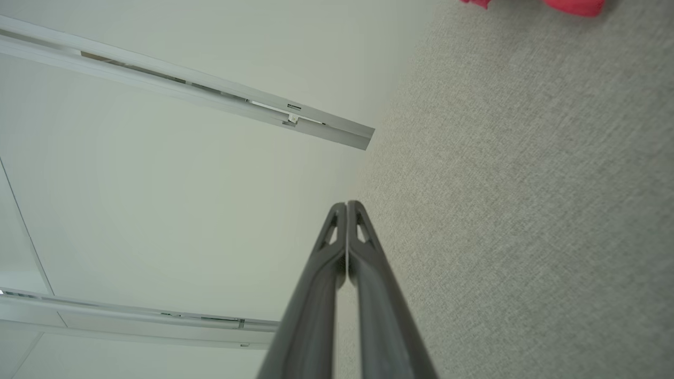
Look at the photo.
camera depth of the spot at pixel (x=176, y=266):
101.9 cm
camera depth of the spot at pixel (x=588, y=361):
10.9 cm
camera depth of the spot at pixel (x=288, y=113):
70.4 cm
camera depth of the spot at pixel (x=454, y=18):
26.3 cm
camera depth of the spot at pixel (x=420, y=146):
26.2 cm
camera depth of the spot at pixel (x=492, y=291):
15.7 cm
